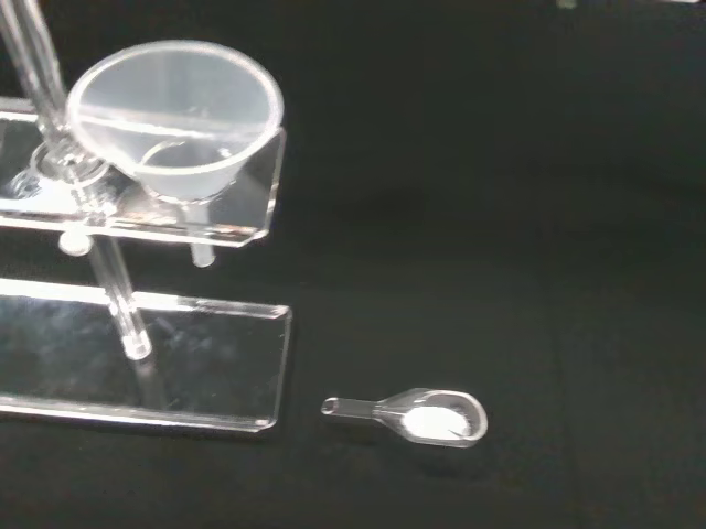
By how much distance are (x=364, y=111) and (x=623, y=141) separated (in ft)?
0.813

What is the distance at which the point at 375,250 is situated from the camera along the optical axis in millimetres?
538

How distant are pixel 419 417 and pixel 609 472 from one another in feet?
0.415

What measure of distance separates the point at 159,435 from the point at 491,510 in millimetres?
213

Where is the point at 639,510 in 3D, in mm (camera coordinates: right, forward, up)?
(177, 425, -154)

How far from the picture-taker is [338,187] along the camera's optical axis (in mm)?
580

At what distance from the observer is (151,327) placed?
477mm

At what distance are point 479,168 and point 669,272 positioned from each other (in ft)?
0.590

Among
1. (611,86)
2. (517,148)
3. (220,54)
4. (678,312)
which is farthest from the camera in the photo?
(611,86)

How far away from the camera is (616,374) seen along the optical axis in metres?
0.485

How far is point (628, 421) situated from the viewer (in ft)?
1.518

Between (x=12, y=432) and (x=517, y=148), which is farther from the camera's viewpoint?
(x=517, y=148)

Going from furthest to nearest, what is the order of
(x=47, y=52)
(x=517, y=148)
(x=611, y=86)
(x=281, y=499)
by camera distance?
(x=611, y=86)
(x=517, y=148)
(x=281, y=499)
(x=47, y=52)

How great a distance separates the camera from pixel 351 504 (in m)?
0.413

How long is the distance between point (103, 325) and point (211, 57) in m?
0.239

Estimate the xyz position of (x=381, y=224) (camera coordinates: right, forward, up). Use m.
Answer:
(0.021, 0.557, 0.034)

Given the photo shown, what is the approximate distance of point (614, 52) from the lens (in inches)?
28.98

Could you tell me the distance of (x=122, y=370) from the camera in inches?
17.93

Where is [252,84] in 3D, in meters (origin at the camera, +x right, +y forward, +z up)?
(-0.048, 0.313, 0.084)

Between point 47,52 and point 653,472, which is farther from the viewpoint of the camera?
point 653,472

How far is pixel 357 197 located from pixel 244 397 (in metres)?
0.206

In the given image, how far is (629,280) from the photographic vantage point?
21.25 inches

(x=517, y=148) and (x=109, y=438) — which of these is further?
(x=517, y=148)
